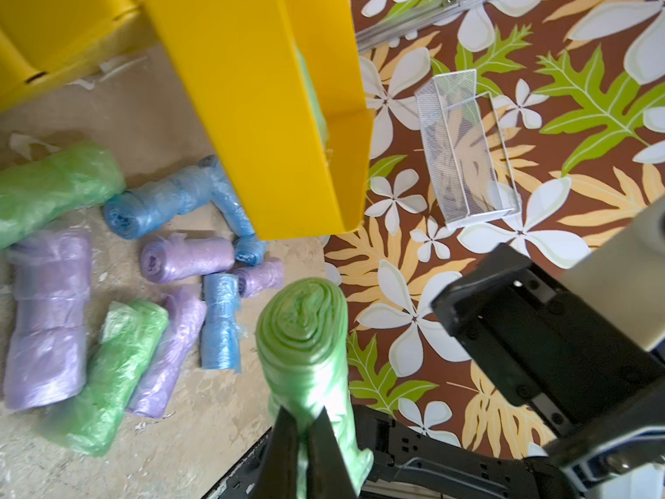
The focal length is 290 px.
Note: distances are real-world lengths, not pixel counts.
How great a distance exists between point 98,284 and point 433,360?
26.66 inches

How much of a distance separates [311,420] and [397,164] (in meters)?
0.728

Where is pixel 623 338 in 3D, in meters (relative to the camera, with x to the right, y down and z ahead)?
(0.148, 0.042, 0.166)

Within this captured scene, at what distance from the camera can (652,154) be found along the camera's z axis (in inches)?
23.43

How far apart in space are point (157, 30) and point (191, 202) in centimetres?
19.1

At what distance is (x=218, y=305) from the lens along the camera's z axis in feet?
1.039

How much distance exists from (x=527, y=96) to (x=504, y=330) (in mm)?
647

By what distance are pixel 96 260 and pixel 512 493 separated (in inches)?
21.39

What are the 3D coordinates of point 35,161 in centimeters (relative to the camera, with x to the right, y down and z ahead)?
(-19.6, -5.4, 17.6)

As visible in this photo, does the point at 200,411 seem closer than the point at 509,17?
Yes

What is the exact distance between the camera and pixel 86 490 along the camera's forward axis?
199 millimetres

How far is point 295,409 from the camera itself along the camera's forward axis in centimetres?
8.0

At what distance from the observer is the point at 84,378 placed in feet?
0.606

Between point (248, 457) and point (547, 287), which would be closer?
point (547, 287)

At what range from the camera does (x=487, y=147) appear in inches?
26.83

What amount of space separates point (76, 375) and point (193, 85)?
0.611 feet

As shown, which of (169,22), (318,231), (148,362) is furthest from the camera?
(148,362)

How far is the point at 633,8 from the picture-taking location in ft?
2.007

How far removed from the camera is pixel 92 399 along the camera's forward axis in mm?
182

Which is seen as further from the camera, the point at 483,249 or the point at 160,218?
the point at 483,249

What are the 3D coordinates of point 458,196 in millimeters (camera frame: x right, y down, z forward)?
(272, -110, 680)

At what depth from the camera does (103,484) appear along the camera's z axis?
21.0 centimetres

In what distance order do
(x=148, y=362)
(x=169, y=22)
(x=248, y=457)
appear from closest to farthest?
(x=169, y=22)
(x=148, y=362)
(x=248, y=457)
